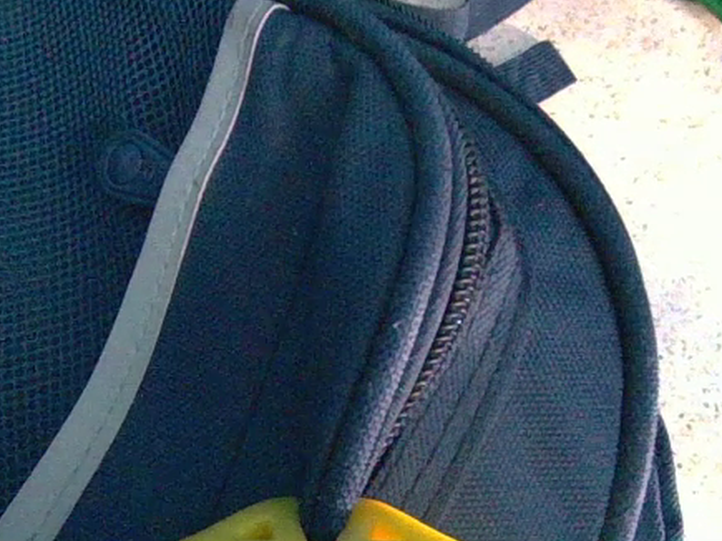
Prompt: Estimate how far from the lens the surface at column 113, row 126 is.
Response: 13.2cm

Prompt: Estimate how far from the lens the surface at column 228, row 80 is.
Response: 13.1cm

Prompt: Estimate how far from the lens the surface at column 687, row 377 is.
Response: 28.4cm

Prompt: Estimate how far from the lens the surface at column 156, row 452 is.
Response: 10.9cm

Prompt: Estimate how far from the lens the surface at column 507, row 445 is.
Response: 12.7cm

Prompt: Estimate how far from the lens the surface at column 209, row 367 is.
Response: 11.3cm

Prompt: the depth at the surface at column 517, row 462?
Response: 12.7cm

